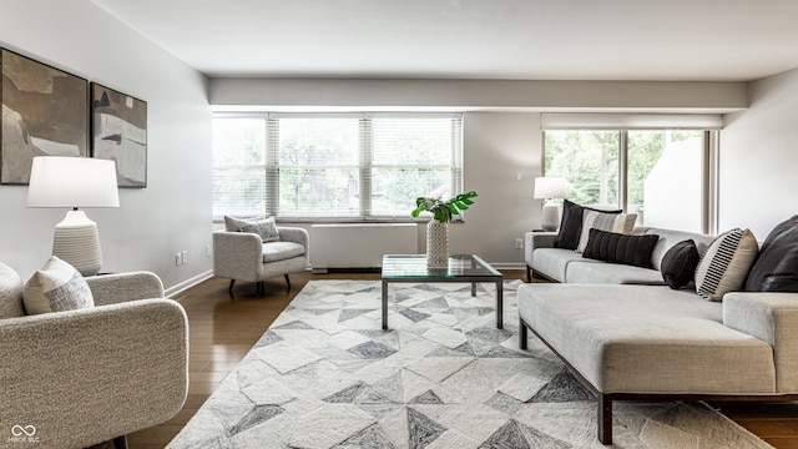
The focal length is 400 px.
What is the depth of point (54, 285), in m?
1.348
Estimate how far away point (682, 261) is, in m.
2.451
